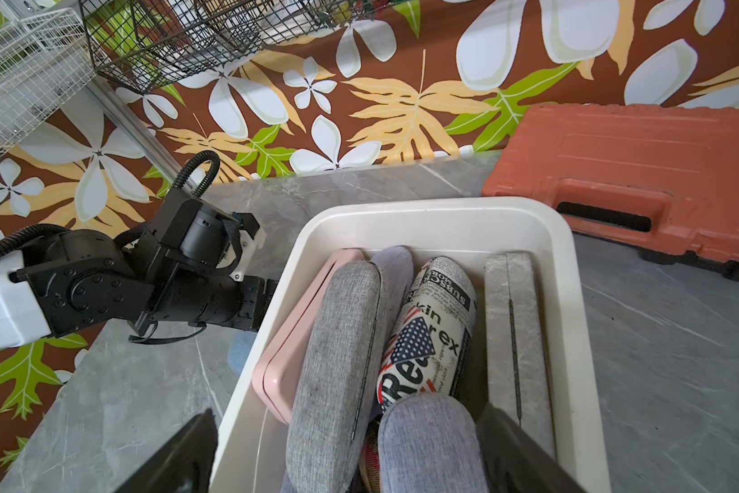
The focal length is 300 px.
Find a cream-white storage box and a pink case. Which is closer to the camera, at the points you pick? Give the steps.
Cream-white storage box: pixel (424, 210), depth ≈ 27.2 cm
Pink case: pixel (283, 358), depth ≈ 23.4 cm
Comparison: 23.4 < 27.2
Answer: pink case
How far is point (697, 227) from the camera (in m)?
0.292
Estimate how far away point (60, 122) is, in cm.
62.5
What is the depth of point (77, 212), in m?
0.655
